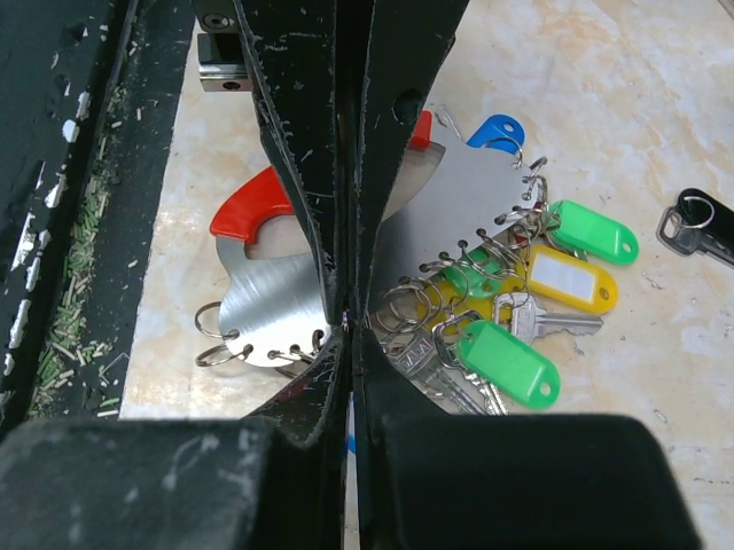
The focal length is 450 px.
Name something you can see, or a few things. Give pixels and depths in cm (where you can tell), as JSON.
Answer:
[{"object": "keyring plate", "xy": [286, 292]}, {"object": "black tag", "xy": [696, 217], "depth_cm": 21.9}]

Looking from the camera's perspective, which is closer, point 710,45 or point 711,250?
point 711,250

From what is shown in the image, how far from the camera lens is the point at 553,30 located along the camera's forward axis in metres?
0.261

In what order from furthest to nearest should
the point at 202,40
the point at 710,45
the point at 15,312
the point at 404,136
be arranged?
the point at 710,45, the point at 15,312, the point at 202,40, the point at 404,136

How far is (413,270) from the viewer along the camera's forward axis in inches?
7.16

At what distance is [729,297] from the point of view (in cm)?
21.2

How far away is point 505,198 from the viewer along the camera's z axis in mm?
193

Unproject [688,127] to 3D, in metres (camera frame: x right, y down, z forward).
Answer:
(0.178, -0.084, 0.246)

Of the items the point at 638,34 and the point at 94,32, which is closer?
the point at 94,32

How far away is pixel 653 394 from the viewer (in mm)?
192

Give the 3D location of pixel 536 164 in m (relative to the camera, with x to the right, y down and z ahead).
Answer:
(0.085, -0.057, 0.224)

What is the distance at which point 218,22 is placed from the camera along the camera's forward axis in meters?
0.116

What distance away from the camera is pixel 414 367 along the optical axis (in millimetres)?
184

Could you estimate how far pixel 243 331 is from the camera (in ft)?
0.555

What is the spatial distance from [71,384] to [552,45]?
300 millimetres

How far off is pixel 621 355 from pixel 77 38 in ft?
0.990

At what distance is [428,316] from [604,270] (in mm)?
86

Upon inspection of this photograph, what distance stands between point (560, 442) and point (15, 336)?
0.674ft
